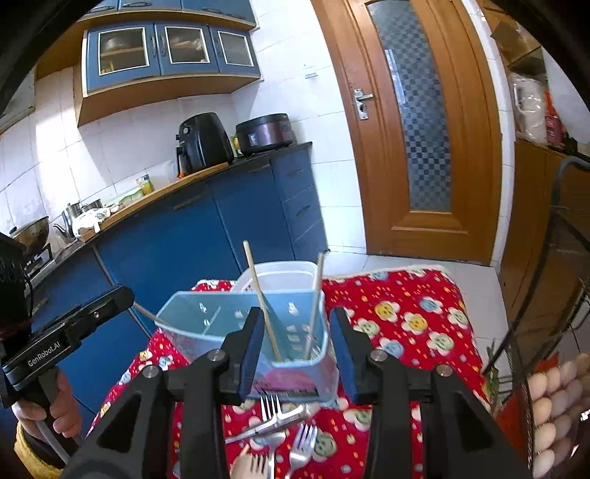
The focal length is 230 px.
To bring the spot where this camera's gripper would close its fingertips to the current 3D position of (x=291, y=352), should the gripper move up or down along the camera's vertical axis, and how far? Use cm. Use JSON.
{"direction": "down", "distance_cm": 8.2}

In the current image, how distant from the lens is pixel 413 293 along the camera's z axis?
337 millimetres

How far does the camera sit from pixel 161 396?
5.8cm

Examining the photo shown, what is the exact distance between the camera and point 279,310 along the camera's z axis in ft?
0.76

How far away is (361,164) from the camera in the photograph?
1167mm

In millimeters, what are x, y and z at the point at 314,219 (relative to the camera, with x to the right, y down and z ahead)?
(121, -234, 1429)

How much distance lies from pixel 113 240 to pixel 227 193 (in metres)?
0.47

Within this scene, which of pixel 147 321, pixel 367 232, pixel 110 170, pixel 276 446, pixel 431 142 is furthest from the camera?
pixel 367 232

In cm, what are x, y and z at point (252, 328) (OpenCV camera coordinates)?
(-2.0, 3.4, 10.0)

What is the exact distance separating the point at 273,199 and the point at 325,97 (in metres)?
0.69

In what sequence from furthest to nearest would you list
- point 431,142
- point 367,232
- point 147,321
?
point 367,232, point 431,142, point 147,321

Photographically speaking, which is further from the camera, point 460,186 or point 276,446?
point 460,186

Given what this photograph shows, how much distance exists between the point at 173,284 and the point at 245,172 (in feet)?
1.76

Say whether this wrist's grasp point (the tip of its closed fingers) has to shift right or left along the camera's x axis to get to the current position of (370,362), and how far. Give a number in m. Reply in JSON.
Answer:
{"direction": "right", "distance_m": 0.026}

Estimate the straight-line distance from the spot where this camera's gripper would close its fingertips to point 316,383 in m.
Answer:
0.12

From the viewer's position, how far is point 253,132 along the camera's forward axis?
41.84 inches

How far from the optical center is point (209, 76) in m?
0.83

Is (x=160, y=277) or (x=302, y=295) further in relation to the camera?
(x=160, y=277)

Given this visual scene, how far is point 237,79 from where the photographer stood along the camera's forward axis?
40.26 inches

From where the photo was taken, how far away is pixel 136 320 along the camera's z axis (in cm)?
55.9

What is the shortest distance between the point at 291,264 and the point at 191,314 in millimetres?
178

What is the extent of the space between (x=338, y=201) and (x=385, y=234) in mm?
362

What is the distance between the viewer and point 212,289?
1.630ft

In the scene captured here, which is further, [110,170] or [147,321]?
[110,170]

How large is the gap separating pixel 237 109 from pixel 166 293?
54.04 inches

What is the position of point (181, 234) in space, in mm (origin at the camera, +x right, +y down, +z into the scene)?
(-382, -73, 685)

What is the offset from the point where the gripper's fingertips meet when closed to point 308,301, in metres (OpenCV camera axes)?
(0.011, 0.007, 0.087)
